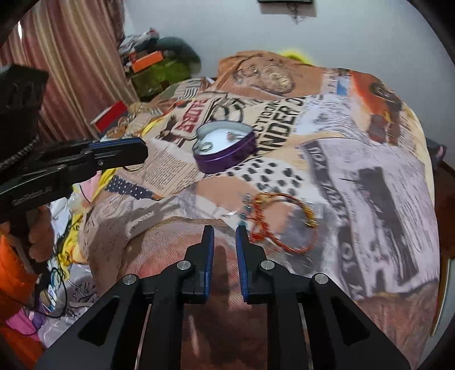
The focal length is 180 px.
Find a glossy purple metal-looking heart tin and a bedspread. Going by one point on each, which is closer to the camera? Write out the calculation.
Glossy purple metal-looking heart tin: pixel (221, 150), depth ≈ 23.5 cm
Bedspread: pixel (340, 144), depth ≈ 20.9 cm
Compare the depths: 20.9 < 23.5
Answer: bedspread
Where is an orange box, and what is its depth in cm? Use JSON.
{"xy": [155, 57], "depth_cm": 112.2}
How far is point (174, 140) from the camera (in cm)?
32.1
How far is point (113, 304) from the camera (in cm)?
5.0
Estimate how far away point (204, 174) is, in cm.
26.5
